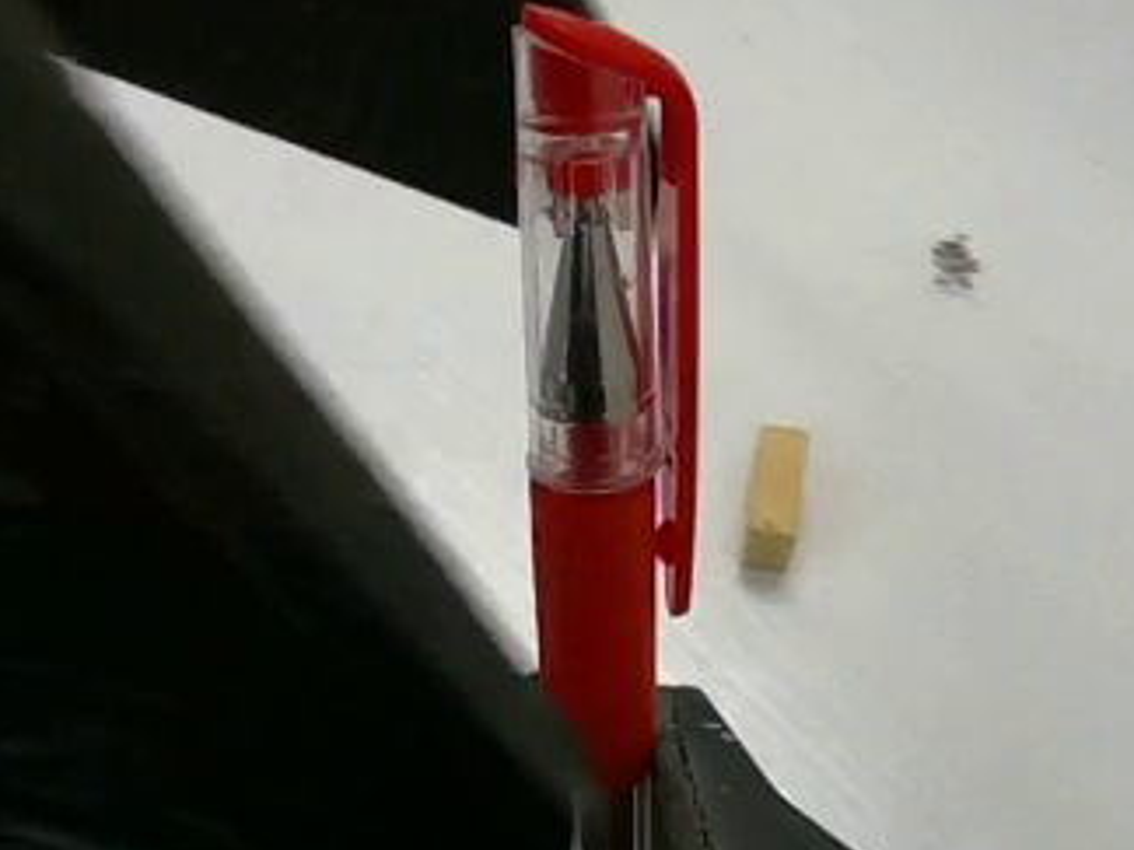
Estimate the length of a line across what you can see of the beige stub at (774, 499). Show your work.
Physical size ≈ 3.8 cm
Endpoints: (767, 571), (782, 429)
Size in pixels = √((782 − 767)² + (571 − 429)²) = 143 px
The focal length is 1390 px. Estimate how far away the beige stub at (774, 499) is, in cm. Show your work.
Depth = focal length × physical size ÷ size in pixels = 1390 × 3.8 ÷ 143 = 36.9 cm
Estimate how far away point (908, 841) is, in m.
0.331
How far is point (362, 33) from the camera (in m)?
0.145
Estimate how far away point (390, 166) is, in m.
0.153
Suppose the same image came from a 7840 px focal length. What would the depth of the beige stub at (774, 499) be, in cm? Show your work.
Depth = focal length × physical size ÷ size in pixels = 7840 × 3.8 ÷ 143 = 208.3 cm
